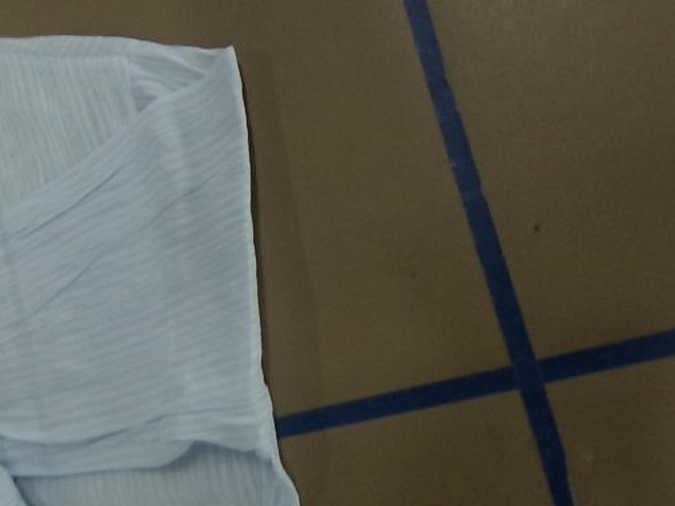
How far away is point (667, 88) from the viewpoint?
0.819ft

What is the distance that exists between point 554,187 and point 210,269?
0.156 meters

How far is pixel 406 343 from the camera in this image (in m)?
0.274

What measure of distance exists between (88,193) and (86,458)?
0.439 ft

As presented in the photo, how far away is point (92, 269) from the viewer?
31.8cm

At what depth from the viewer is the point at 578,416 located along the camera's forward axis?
25.5 cm

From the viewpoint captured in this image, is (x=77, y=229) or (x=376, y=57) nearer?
(x=376, y=57)

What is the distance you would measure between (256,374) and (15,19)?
246 mm

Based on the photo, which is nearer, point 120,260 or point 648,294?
point 648,294

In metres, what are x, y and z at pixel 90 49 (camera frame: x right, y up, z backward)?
(-0.131, 0.109, -0.324)

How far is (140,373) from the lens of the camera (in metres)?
0.302

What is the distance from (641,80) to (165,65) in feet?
0.725

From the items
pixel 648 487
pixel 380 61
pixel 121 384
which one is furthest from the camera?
pixel 121 384

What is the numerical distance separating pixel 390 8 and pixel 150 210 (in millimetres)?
151

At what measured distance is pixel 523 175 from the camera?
264mm

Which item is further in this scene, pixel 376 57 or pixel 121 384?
pixel 121 384

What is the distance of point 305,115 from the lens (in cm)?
29.2

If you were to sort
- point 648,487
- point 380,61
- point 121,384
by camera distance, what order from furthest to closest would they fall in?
point 121,384, point 380,61, point 648,487

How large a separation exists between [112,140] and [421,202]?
6.45 inches

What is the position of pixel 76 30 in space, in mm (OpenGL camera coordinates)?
(-143, 122, -331)

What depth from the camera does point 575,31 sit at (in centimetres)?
26.0

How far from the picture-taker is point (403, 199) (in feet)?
0.910

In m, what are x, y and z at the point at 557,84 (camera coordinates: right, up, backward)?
(0.092, 0.071, -0.262)
